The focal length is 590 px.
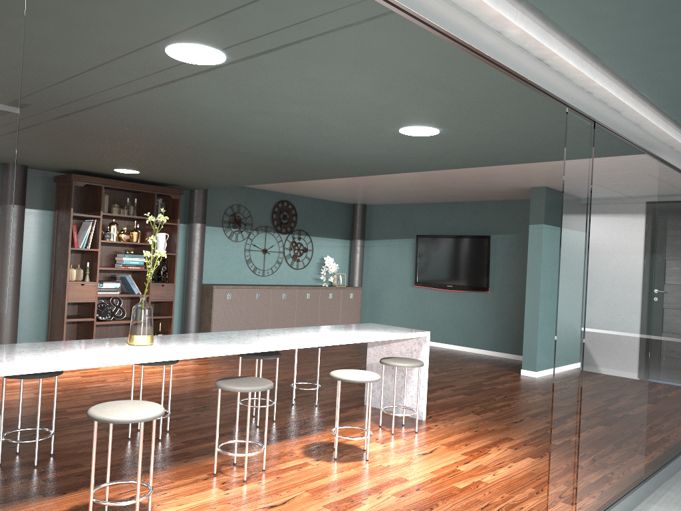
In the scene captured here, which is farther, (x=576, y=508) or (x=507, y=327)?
(x=507, y=327)

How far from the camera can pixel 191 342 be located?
3397 mm

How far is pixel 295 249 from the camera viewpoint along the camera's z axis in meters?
9.20

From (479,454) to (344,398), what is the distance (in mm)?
1642

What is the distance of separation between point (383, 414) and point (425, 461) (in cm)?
110

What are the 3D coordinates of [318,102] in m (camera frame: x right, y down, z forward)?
(-0.12, -0.80, 3.09)

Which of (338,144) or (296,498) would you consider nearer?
(296,498)

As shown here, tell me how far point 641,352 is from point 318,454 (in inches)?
77.3

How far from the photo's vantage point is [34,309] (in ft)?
21.1

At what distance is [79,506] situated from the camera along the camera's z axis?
2754mm

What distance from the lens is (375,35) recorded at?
2140mm

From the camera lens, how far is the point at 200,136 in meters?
4.12

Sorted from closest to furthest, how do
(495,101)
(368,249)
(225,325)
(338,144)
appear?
(495,101) → (338,144) → (225,325) → (368,249)

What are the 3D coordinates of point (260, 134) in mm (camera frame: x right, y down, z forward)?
(-538, -811, 3960)

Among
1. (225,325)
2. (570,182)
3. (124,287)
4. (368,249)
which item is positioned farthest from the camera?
(368,249)

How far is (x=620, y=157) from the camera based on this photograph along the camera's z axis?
2.83m

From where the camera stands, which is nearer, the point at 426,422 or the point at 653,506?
the point at 653,506

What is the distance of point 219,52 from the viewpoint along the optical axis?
2403 mm

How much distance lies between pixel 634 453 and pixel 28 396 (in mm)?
4341

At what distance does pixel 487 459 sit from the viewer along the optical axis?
148 inches

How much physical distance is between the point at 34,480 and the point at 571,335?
8.98 feet

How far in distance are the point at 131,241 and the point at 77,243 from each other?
0.63 metres

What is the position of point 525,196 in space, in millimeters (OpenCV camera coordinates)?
(2477, -787, 7888)
